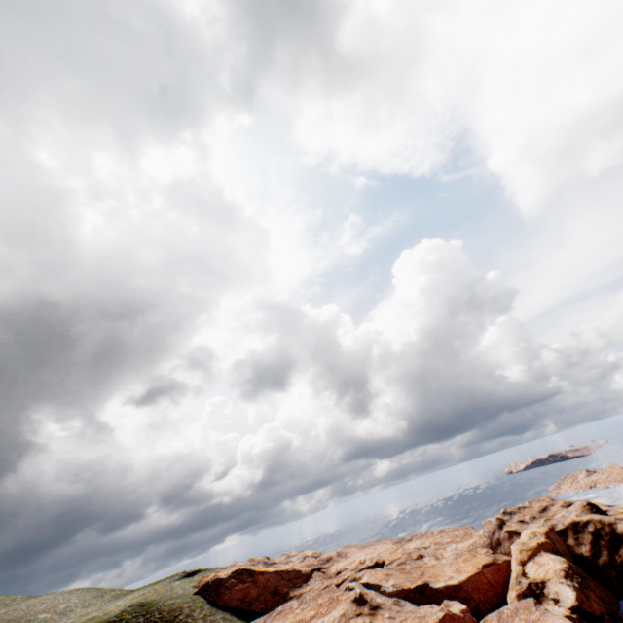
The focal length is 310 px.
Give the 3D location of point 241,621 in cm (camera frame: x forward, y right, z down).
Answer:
(6059, -1354, 6031)

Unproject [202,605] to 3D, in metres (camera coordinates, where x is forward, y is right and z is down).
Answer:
(64.00, -22.30, 60.50)

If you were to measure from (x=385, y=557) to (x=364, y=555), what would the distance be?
475 inches

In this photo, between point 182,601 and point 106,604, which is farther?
point 106,604

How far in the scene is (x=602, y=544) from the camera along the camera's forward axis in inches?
2095

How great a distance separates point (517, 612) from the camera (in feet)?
132

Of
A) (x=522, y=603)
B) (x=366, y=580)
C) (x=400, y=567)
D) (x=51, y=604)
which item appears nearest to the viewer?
(x=522, y=603)

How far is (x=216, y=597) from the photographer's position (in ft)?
220

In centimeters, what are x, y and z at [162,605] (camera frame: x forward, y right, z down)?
(6319, -3031, 5973)

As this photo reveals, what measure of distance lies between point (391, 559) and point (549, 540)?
3083 cm

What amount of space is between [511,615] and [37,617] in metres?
96.9

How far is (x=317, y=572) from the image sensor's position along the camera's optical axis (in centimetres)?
7462

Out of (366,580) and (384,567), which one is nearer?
(366,580)

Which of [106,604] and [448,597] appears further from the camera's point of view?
[106,604]

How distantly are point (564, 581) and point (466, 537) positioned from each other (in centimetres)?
3819

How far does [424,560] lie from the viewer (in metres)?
65.4

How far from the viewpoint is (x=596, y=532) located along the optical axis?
178 feet

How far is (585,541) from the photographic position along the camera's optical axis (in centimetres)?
5509

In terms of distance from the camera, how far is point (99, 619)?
62656 mm

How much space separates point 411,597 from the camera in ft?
176

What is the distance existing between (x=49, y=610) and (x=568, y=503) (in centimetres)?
12484

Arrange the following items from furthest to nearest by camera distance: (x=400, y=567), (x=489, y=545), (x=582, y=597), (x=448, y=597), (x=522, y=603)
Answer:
(x=489, y=545) > (x=400, y=567) > (x=448, y=597) > (x=582, y=597) > (x=522, y=603)

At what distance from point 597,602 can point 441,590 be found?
21.2 meters
